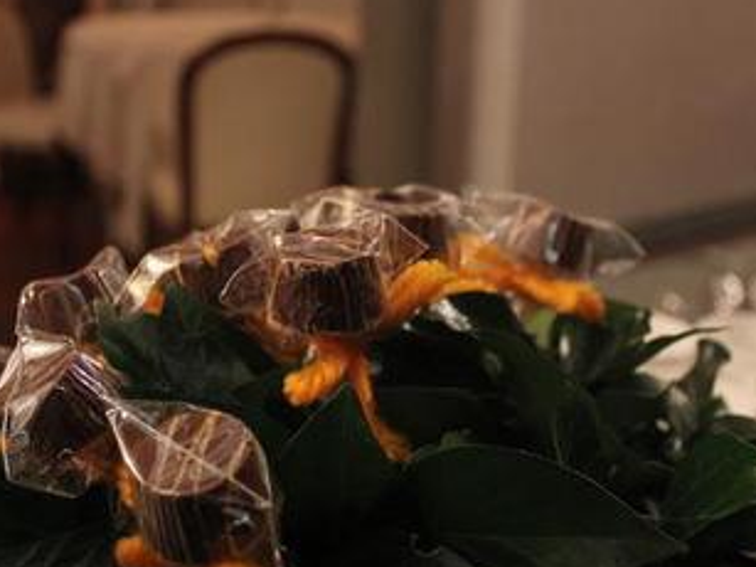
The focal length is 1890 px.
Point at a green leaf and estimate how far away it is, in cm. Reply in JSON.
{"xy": [533, 523], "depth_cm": 47.3}
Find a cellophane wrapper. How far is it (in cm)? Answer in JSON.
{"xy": [326, 272], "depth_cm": 48.1}
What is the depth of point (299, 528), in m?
0.478
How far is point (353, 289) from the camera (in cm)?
48.2
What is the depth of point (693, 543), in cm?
49.9
